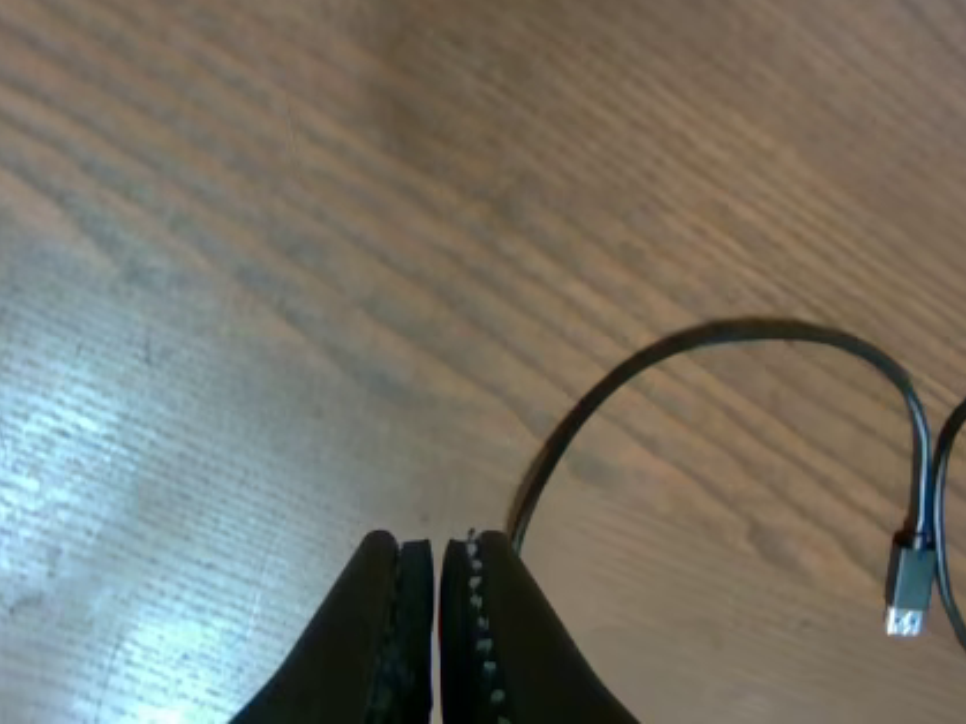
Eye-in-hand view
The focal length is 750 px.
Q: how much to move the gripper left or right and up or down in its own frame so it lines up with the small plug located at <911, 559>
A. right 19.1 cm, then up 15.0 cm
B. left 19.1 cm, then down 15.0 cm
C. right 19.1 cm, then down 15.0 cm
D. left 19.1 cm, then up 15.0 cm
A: C. right 19.1 cm, then down 15.0 cm
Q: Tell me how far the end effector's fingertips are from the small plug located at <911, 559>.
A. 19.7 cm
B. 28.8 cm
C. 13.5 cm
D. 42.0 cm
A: B. 28.8 cm
